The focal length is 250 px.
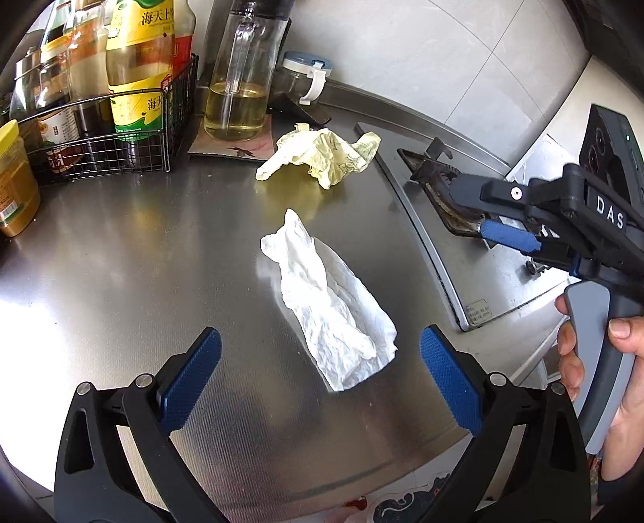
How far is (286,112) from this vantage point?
344 millimetres

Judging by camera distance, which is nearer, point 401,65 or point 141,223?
point 141,223

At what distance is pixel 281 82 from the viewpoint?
32.0 centimetres

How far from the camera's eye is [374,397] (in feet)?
0.52

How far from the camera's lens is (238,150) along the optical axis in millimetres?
253

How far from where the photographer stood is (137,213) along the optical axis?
0.564 feet

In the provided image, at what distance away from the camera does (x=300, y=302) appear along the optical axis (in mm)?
175

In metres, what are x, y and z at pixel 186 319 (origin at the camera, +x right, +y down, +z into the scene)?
(-0.092, 0.041, 0.146)

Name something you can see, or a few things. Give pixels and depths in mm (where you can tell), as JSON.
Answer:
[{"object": "crumpled pale yellow wrapper", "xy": [318, 155], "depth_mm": 211}, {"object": "glass oil jug", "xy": [238, 89]}, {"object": "crumpled white tissue", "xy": [330, 306], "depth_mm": 175}]

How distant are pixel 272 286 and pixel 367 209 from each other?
15.0 cm

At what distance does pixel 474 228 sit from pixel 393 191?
0.486ft

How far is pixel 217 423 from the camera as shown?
116mm

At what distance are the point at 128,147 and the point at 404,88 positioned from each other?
546 millimetres

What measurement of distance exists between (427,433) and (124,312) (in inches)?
9.75

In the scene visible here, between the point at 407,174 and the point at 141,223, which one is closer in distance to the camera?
the point at 141,223

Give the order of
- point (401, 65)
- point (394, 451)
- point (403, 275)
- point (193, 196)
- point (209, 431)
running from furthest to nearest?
1. point (401, 65)
2. point (403, 275)
3. point (193, 196)
4. point (394, 451)
5. point (209, 431)

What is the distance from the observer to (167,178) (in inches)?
8.01

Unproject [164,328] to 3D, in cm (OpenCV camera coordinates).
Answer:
(-10.6, 4.6, 13.7)
